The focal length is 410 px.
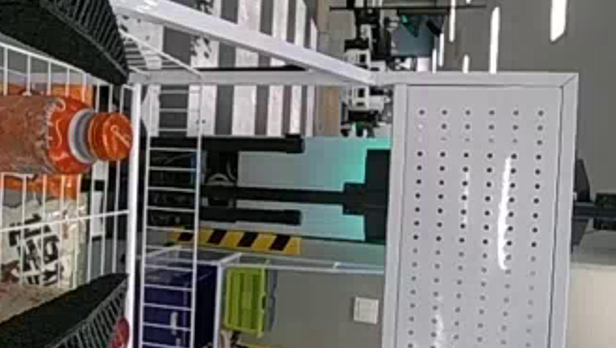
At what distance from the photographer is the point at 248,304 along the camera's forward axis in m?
1.918

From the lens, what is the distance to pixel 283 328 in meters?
2.245

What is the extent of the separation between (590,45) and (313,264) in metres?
2.800

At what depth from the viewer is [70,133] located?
285mm

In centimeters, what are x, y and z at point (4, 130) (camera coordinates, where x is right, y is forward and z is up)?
(-22.3, 28.4, 3.2)

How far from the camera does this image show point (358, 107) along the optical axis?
258.45 inches

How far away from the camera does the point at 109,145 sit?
28.8cm

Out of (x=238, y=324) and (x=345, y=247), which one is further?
(x=345, y=247)

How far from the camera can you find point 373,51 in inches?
362.19

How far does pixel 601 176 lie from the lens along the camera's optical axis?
110.08 inches

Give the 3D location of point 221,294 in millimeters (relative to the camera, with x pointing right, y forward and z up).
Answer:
(-421, 1949, -589)

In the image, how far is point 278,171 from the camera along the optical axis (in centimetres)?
235.1

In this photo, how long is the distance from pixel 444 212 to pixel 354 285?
1.773 m

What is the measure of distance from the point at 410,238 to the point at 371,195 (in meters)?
0.914

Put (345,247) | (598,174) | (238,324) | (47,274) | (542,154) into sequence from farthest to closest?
(598,174)
(345,247)
(238,324)
(47,274)
(542,154)

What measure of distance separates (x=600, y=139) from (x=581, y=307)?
4.900 feet

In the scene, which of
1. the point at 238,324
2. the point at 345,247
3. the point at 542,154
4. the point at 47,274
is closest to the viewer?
the point at 542,154

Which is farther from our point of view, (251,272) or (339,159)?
(339,159)

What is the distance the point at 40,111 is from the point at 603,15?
12.834ft

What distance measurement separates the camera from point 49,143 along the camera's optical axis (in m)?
0.282

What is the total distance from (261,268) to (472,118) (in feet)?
5.279

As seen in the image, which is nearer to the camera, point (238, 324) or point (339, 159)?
point (238, 324)

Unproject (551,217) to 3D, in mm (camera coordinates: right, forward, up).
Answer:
(264, 451, -48)
